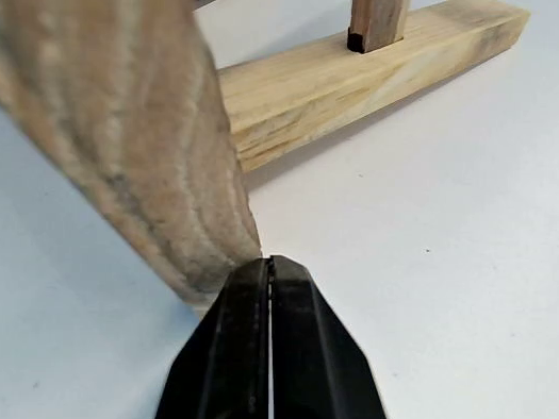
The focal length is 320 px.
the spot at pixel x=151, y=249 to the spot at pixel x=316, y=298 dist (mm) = 39
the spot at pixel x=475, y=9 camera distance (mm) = 174
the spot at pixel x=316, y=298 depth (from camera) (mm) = 71
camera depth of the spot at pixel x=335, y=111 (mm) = 130
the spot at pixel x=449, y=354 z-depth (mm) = 96
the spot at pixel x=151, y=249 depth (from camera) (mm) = 73
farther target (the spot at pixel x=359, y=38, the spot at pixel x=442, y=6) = spot at pixel x=442, y=6
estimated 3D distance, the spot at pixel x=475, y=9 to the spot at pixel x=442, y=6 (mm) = 16
